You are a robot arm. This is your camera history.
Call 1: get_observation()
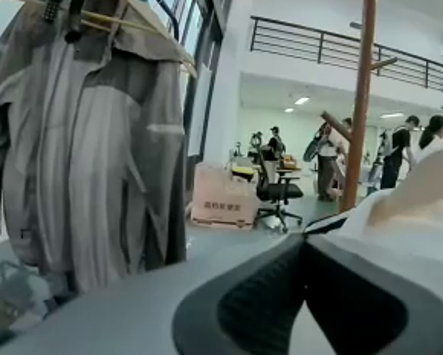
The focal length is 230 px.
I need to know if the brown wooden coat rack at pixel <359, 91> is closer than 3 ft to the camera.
yes
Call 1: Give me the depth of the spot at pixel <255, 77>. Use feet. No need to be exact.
14 ft
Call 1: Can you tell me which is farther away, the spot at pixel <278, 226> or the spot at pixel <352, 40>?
the spot at pixel <352, 40>
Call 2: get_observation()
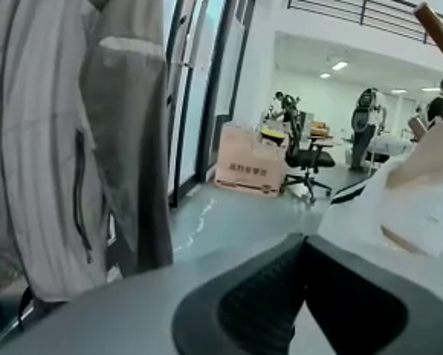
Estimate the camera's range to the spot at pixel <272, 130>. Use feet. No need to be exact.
10 ft
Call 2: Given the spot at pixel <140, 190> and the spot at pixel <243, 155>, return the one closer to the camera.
the spot at pixel <140, 190>
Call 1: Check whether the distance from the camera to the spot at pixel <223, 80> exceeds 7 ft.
yes
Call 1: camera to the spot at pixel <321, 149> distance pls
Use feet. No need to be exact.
14 ft
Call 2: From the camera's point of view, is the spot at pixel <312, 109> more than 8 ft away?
yes
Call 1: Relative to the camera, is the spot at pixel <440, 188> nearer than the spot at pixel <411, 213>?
yes
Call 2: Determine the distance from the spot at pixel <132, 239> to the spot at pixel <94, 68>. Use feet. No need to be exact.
1 ft
